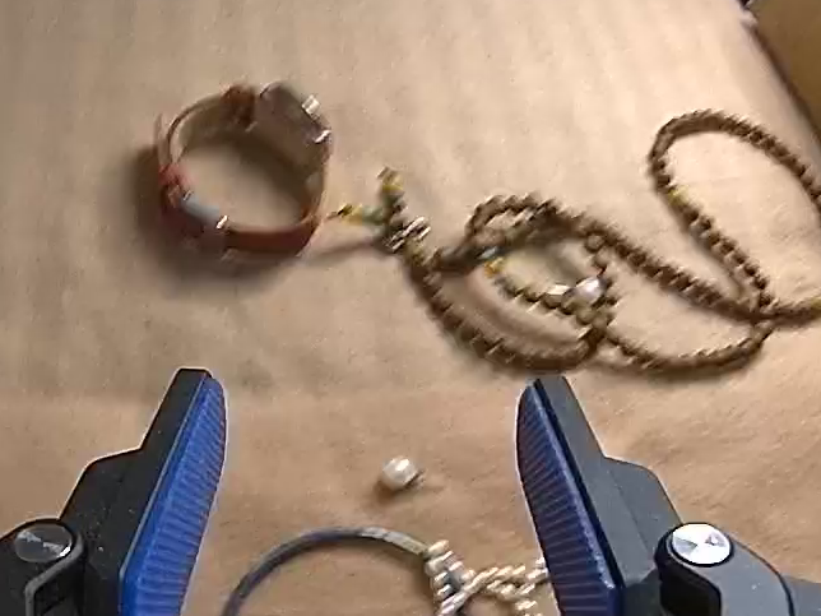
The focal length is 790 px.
1. Turned upside down by a half turn, would the image show the wristwatch in its right half?
Yes.
2. If I flick the wristwatch sideways toward whichever left-or-right border of the image is farthest, does it go left or right?
Right.
